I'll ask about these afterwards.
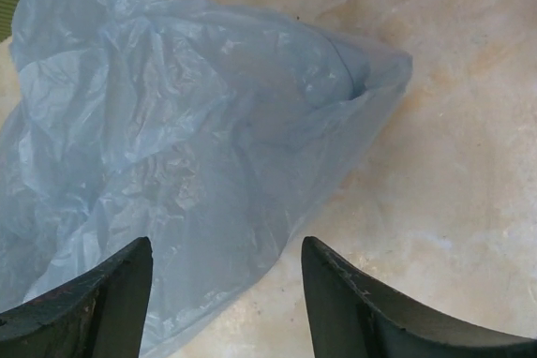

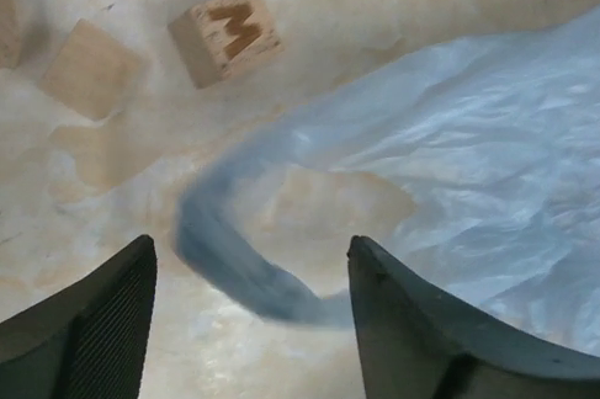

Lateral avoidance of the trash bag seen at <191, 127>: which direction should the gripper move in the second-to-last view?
right
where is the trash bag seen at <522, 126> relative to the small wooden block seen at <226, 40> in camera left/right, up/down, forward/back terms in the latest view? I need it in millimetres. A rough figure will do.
right by 137, down by 27, forward by 51
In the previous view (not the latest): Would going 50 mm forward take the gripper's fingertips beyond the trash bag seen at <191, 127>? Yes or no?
no
